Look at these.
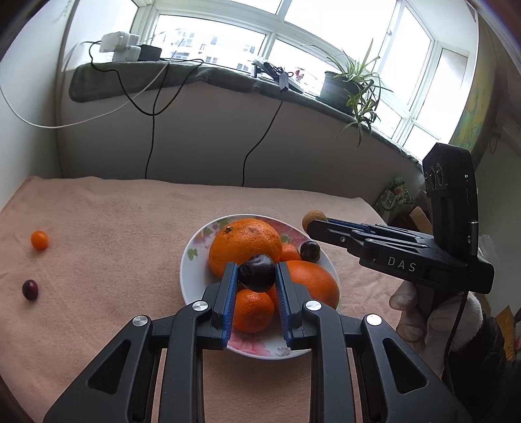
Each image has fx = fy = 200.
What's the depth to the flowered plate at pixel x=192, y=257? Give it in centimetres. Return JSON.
{"answer_cm": 19.3}
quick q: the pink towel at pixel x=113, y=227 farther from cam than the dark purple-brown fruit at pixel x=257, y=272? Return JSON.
{"answer": true}
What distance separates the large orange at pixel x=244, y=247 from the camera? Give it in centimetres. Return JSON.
{"answer_cm": 17.2}
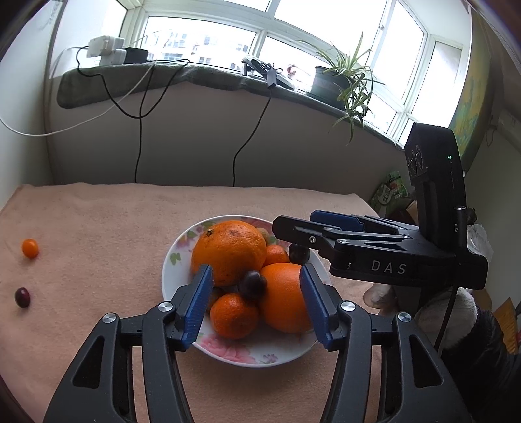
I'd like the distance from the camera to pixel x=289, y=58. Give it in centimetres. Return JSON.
{"answer_cm": 95.5}
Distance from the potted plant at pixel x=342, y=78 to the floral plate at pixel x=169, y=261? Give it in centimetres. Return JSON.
{"answer_cm": 56.7}
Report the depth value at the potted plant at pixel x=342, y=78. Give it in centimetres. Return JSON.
{"answer_cm": 40.7}
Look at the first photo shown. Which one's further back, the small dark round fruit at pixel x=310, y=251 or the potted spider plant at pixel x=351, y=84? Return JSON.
{"answer": "potted spider plant"}
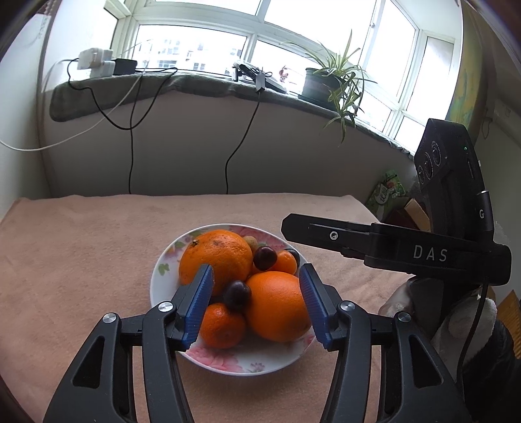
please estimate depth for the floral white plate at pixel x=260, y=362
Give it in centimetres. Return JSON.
{"answer_cm": 13.8}
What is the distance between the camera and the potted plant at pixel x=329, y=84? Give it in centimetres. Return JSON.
{"answer_cm": 43.4}
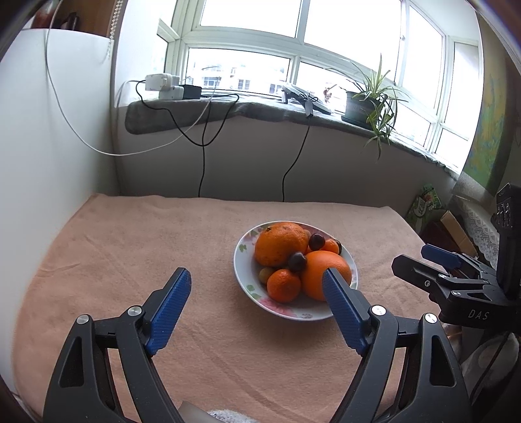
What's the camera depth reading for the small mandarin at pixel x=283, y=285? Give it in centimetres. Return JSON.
{"answer_cm": 21.7}
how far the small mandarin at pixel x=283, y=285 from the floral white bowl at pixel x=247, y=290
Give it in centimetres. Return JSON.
{"answer_cm": 4.2}
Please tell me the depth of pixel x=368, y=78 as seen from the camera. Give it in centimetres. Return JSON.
{"answer_cm": 53.0}
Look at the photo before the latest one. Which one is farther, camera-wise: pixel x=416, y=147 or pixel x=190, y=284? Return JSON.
{"answer": "pixel x=416, y=147"}
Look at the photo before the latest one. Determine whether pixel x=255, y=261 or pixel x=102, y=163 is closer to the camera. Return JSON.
{"answer": "pixel x=255, y=261"}
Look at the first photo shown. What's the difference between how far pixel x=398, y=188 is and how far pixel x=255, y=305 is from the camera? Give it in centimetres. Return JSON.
{"answer_cm": 58.0}
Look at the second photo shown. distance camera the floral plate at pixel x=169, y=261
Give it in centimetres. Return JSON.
{"answer_cm": 17.8}
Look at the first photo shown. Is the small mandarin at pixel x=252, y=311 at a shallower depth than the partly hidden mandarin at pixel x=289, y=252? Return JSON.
{"answer": true}
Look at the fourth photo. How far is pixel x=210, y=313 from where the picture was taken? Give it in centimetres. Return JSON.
{"answer_cm": 21.6}
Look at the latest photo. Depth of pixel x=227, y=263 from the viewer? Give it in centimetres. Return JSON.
{"answer_cm": 28.7}
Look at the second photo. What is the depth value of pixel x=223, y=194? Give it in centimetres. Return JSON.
{"answer_cm": 33.7}
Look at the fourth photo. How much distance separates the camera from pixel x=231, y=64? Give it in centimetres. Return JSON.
{"answer_cm": 97.2}
